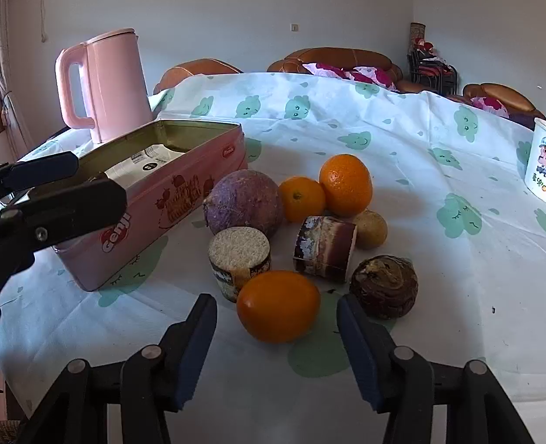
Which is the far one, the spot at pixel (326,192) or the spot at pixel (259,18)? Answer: The spot at pixel (259,18) is the more distant one.
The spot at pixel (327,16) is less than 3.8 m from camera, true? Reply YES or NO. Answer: YES
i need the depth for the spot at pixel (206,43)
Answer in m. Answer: 2.09 m from the camera.
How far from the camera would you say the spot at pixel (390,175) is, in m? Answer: Estimated at 0.25 m.
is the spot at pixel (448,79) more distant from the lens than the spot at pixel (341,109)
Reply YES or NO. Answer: YES
